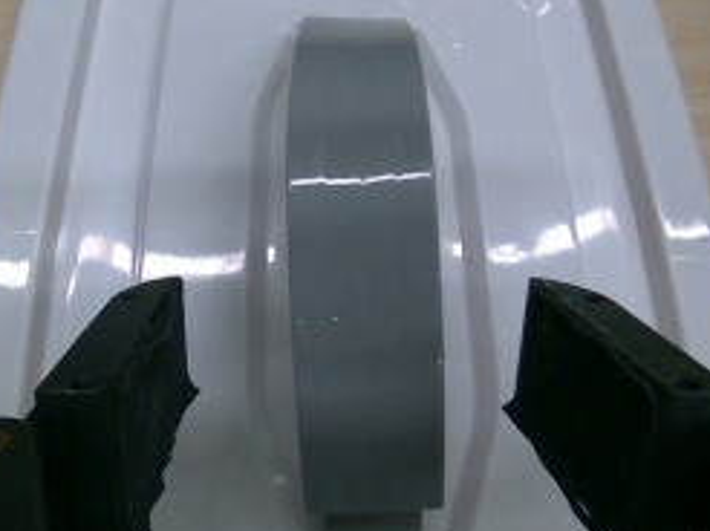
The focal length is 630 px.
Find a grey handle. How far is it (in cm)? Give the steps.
Position in the image: (362, 264)
Edge pixels: (288, 287), (441, 280)
Size in the image = sqrt((441 - 288)**2 + (287 - 280)**2) = 153 px
Physical size ~ 2.5 cm
Depth = focal length * physical size / size in the image = 630 * 2.5 / 153 = 10.3 cm
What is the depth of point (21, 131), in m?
0.15
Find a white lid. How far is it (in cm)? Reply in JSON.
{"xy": [50, 165], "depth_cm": 14.3}
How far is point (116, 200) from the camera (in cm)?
14.5
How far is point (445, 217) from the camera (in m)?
0.15
